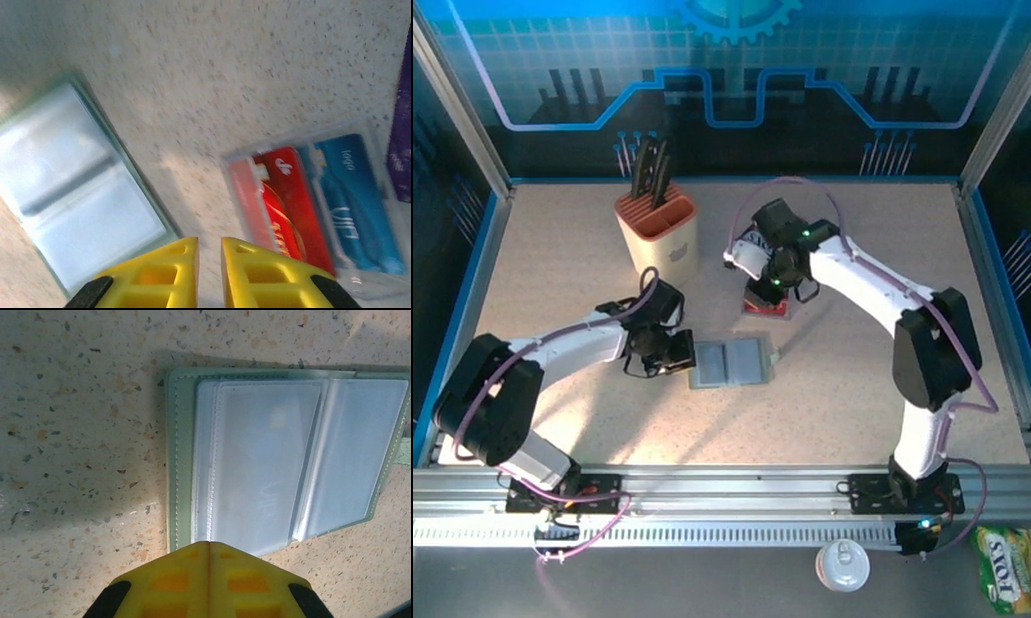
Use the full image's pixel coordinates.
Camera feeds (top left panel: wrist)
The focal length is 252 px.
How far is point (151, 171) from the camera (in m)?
0.20
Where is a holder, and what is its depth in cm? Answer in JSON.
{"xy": [77, 199], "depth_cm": 19.4}
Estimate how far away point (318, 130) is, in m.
0.20
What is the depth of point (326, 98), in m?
0.19
